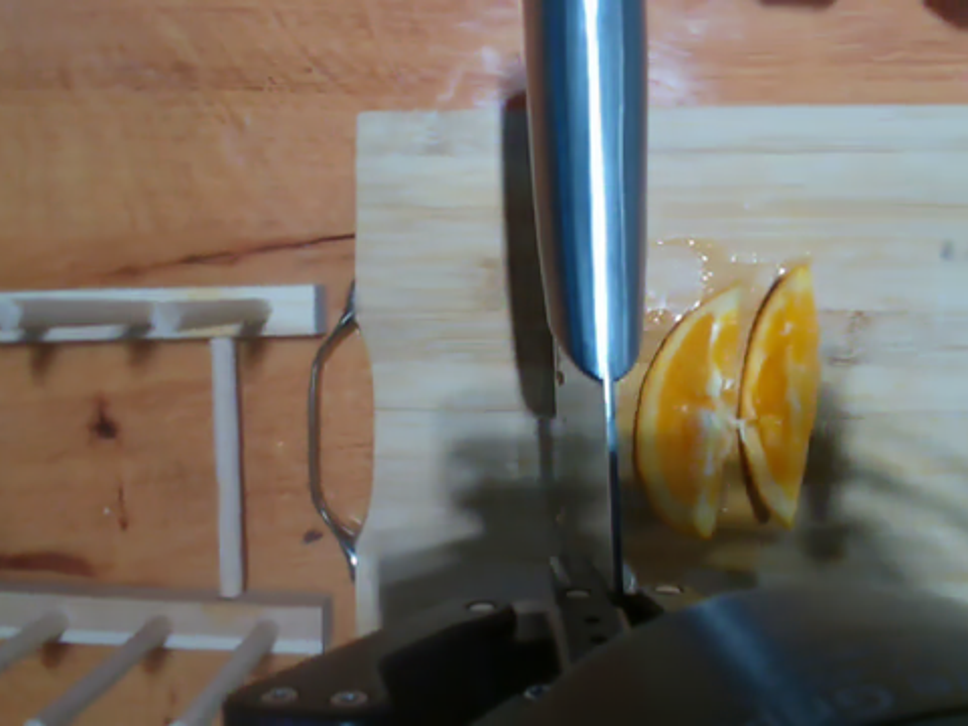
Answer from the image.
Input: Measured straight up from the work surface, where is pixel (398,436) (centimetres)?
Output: 1.6 centimetres
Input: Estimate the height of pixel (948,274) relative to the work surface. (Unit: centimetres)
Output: 1.6 centimetres
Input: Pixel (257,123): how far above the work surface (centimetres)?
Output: 0.0 centimetres
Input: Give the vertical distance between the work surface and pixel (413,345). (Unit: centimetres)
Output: 1.7 centimetres
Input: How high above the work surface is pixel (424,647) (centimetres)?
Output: 23.0 centimetres
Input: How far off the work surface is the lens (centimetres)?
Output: 35.9 centimetres
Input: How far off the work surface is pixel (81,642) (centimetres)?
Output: 0.0 centimetres
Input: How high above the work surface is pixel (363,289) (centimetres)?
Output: 1.7 centimetres
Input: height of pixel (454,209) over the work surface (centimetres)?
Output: 1.7 centimetres
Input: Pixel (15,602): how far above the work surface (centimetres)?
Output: 1.7 centimetres
